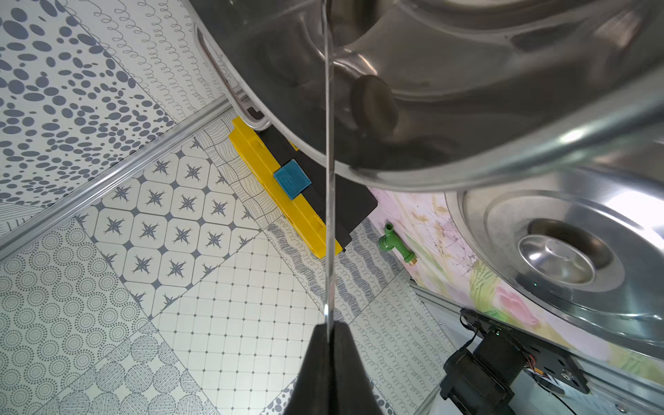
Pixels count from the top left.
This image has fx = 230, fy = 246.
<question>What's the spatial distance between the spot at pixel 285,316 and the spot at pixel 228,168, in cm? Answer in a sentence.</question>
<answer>Taking depth into account, the spot at pixel 285,316 and the spot at pixel 228,168 are 42.4 centimetres apart.</answer>
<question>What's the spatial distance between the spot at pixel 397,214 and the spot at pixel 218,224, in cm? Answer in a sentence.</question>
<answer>Taking depth into account, the spot at pixel 397,214 and the spot at pixel 218,224 are 47.9 centimetres apart.</answer>
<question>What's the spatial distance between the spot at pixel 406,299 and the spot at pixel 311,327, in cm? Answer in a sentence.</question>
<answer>Taking depth into account, the spot at pixel 406,299 and the spot at pixel 311,327 are 30.5 centimetres apart.</answer>
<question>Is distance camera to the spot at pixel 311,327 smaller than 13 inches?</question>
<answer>no</answer>
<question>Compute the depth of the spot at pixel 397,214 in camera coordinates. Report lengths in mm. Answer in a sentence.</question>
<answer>Relative to the camera, the spot at pixel 397,214 sits at a depth of 504 millimetres.</answer>
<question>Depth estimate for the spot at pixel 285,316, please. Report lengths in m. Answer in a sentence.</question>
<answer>The distance from the camera to the spot at pixel 285,316 is 0.652 metres.</answer>
